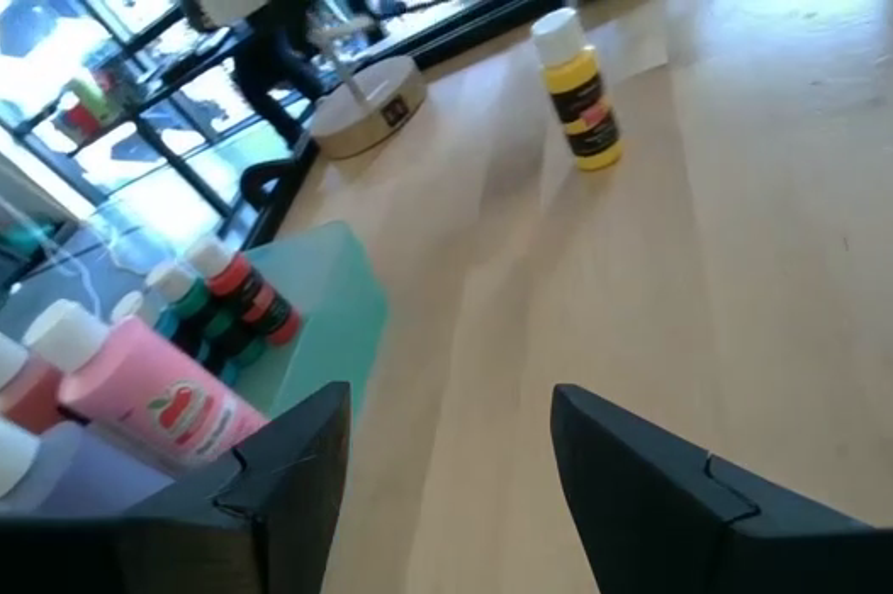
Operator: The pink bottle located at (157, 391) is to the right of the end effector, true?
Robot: Nope.
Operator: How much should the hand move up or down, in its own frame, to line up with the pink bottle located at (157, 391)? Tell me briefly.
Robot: It's 0.067 m down.
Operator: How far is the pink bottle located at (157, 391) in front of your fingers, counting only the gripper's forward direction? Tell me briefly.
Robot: 0.130 m along the approach axis.
